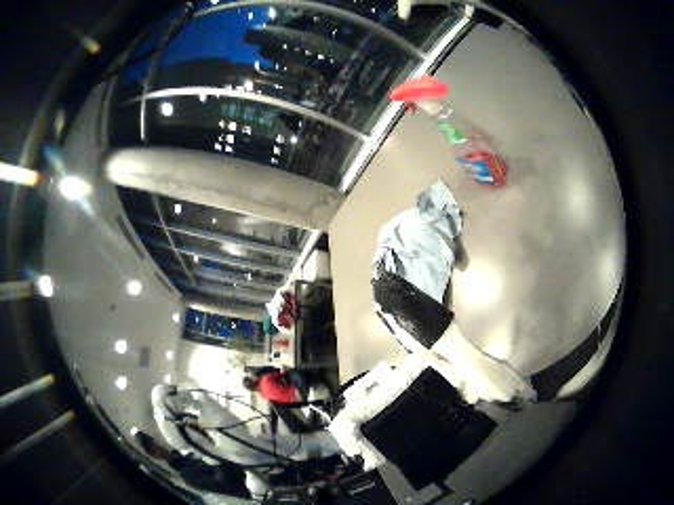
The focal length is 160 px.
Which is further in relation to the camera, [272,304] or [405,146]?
[272,304]

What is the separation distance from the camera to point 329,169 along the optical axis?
2.24 m

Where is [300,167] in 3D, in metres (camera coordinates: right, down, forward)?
(-0.528, -1.243, 2.217)

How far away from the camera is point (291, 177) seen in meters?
1.70

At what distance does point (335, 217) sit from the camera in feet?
3.39

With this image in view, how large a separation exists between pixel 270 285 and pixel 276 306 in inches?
134.67

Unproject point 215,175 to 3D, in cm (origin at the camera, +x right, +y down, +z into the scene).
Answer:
(-123.1, -76.5, 131.2)

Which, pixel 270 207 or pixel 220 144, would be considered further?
pixel 220 144

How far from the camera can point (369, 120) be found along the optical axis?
1571 millimetres

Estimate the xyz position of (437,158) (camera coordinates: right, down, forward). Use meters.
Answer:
(0.313, -0.280, 0.397)

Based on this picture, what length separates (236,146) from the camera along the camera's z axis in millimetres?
2025

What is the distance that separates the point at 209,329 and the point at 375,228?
7.21 metres

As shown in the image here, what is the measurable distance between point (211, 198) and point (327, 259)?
1745 mm

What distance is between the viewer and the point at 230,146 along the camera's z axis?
200.6 centimetres

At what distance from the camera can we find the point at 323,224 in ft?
6.46

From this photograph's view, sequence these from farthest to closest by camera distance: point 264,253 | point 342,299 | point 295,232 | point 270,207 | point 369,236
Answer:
point 264,253 → point 295,232 → point 270,207 → point 342,299 → point 369,236

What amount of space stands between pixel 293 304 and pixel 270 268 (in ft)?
9.24

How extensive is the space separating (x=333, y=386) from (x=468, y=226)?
7.318 feet

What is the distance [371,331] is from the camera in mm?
512

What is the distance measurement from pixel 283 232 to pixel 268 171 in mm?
1832

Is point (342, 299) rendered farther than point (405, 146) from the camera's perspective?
Yes

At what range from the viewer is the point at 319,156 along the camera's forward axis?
209.4cm

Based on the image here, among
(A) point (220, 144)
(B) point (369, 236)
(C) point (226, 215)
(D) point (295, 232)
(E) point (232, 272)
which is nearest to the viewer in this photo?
(B) point (369, 236)
